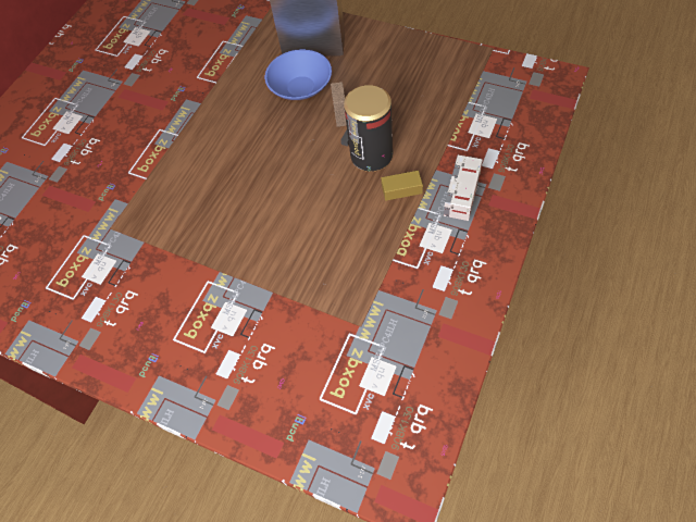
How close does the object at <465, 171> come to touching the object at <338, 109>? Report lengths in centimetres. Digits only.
19

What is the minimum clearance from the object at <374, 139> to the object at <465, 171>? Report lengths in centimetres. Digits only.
10

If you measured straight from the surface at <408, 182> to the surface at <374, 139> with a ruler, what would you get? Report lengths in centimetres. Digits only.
8

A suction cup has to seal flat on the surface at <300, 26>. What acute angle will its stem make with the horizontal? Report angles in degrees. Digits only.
0

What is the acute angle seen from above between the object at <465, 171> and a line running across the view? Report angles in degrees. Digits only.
73

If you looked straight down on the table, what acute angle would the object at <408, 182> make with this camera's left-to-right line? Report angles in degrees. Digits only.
10

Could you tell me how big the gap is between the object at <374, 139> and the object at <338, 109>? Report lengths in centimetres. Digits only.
4

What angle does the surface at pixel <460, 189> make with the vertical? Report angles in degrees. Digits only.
90

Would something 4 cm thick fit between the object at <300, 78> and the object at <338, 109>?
nope

